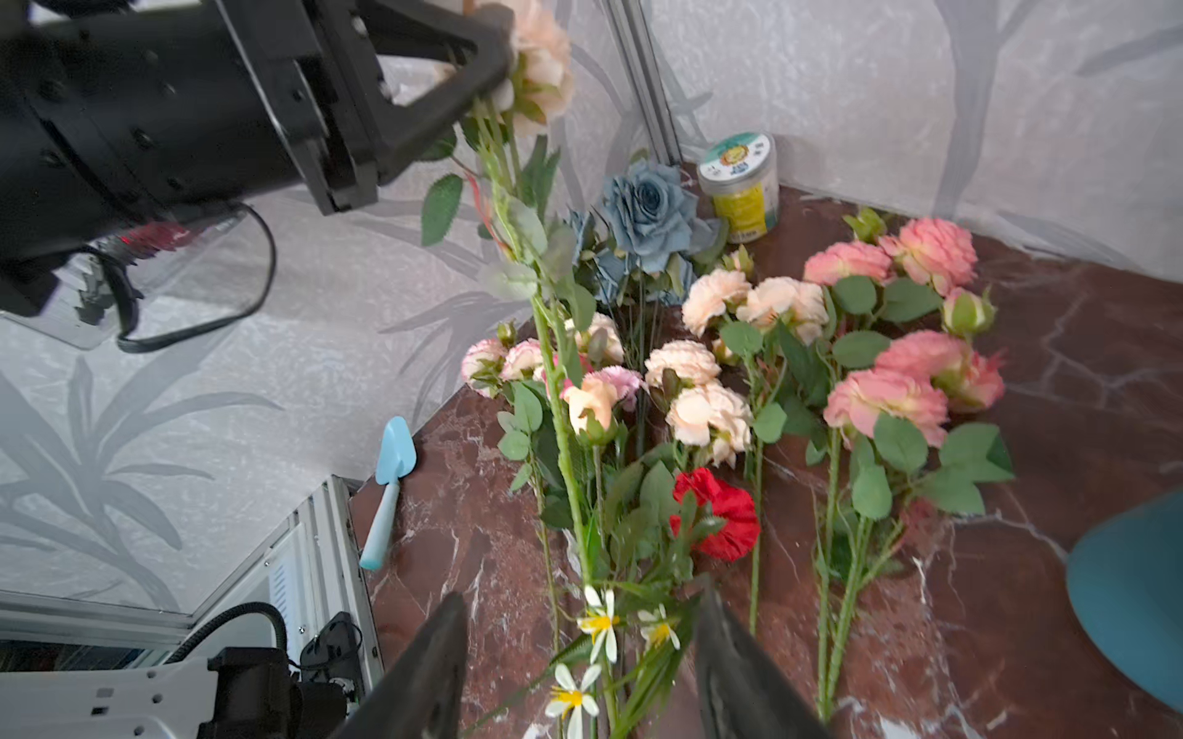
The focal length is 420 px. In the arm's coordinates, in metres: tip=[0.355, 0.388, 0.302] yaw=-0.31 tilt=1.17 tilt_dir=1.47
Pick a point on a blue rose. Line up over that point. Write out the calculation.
Blue rose: pixel (647, 204)
Going straight down, the gripper lands at: (756, 684)
Error right in the image ≈ 0.003 m
Error up in the image ≈ 0.358 m
Image right, in the arm's axes = (cos(yaw), sin(yaw)) = (cos(-0.31), sin(-0.31)) = (0.952, -0.305)
Image up, in the arm's axes = (-sin(yaw), cos(yaw)) = (0.305, 0.952)
Move = error right × image right + error up × image up = 0.003 × (0.952, -0.305) + 0.358 × (0.305, 0.952) = (0.112, 0.340) m
Target = tip + move = (0.355, 0.388) + (0.112, 0.340) = (0.467, 0.728) m
Distance to move = √(0.112² + 0.340²) = 0.358 m
Lined up before the move (within 0.02 m)? 0.358 ≥ 0.02, so no
